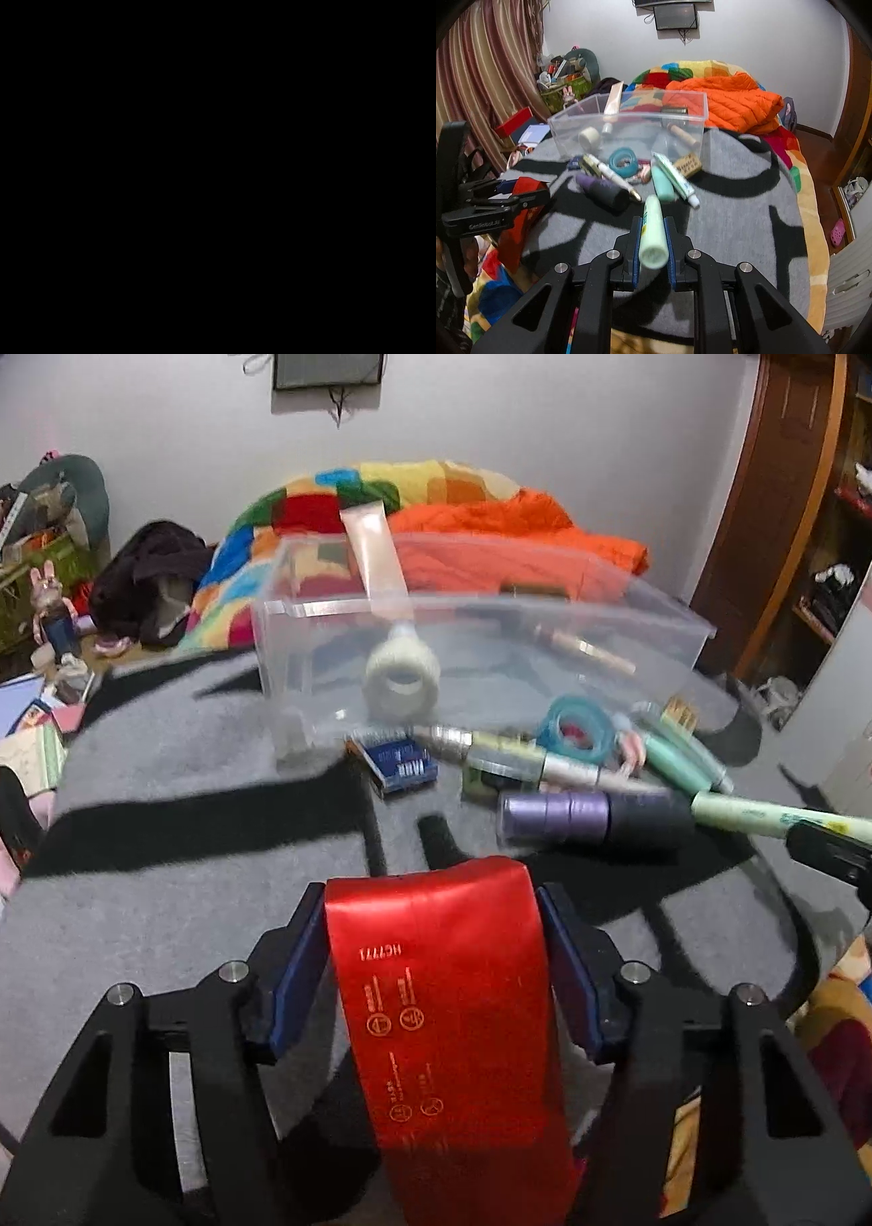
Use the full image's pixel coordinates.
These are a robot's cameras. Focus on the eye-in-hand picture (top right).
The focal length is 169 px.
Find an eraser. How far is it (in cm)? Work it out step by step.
Pixel: (688, 165)
Edges: (682, 157), (694, 174)
Size in the image = sqrt((694 - 682)**2 + (174 - 157)**2) = 21 px
True size ~ 2.7 cm
Depth = focal length * true size / size in the image = 169 * 2.7 / 21 = 21.7 cm
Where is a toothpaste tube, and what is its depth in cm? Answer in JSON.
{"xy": [676, 177], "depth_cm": 19.1}
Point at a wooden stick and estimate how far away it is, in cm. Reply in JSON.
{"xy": [683, 135], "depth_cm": 20.5}
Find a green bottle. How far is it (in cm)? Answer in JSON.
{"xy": [674, 109], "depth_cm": 30.6}
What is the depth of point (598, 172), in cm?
22.2
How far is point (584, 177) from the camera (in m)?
0.20
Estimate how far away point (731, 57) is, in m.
1.19
